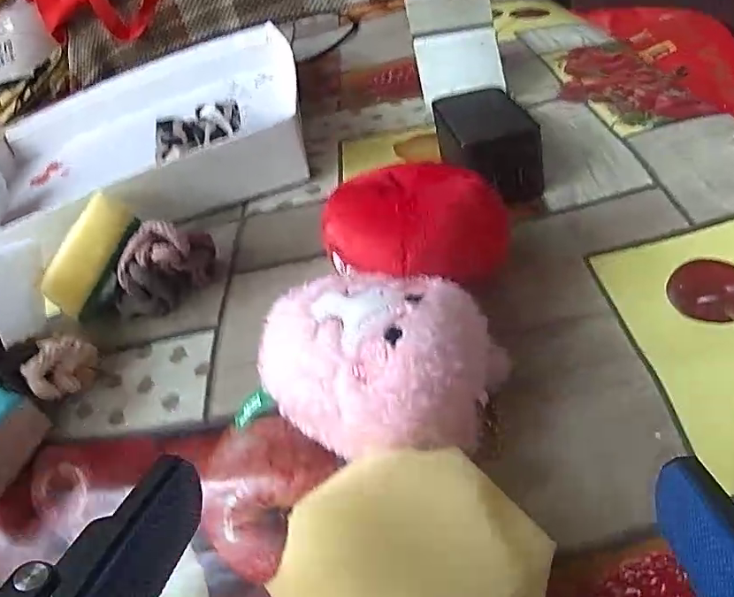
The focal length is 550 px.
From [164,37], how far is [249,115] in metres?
0.45

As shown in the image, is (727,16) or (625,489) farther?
(727,16)

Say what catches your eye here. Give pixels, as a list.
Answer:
- yellow sponge (417, 578)

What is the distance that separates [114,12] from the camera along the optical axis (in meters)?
0.65

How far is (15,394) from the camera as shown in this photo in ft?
0.62

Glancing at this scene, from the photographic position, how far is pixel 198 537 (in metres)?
0.16

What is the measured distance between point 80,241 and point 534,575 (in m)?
0.23

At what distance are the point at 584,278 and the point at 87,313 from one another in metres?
0.22

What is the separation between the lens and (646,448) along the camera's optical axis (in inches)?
5.51

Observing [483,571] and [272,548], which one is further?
[272,548]

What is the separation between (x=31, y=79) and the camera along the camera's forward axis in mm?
775

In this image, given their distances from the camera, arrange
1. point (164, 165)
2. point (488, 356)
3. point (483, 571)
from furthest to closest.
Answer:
1. point (164, 165)
2. point (488, 356)
3. point (483, 571)

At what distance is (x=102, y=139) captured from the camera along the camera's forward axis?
0.44 m

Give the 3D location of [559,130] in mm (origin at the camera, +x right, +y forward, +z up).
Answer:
(109, 290, 97)

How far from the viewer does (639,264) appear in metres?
0.20

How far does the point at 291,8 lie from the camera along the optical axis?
0.68m

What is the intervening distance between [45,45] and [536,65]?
0.86 m

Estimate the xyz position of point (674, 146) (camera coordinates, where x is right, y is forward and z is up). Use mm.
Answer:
(159, 245, 81)
